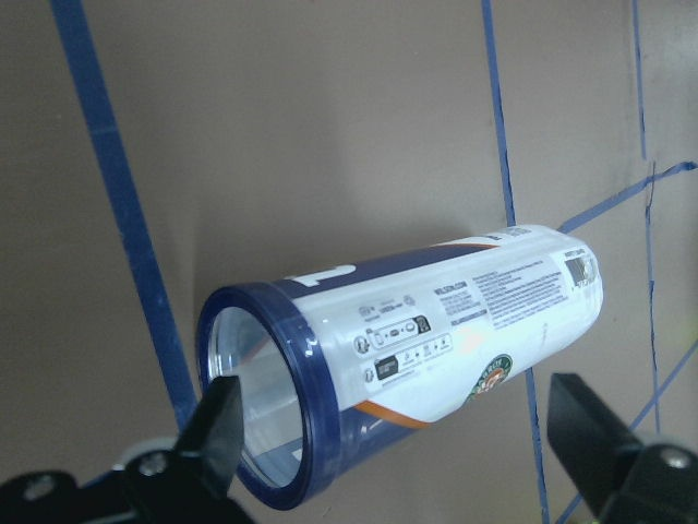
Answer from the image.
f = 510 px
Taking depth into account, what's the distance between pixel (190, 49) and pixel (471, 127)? ~7.1 in
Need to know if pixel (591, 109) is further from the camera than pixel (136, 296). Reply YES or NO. YES
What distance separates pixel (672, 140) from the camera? ~21.7 in
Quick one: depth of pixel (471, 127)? ~12.4 in
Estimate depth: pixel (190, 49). ~7.7 in
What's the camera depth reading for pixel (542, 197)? ~14.8 in
